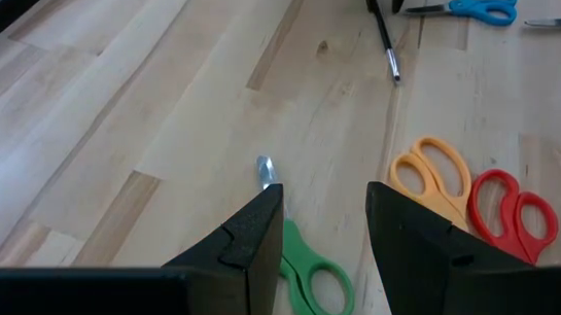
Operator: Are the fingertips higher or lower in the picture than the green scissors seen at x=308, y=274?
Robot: higher
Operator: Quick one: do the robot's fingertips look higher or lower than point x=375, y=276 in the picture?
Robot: higher
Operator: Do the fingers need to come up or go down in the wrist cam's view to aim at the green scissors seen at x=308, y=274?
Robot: down
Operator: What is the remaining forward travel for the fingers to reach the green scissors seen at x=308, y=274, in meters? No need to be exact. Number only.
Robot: 0.06
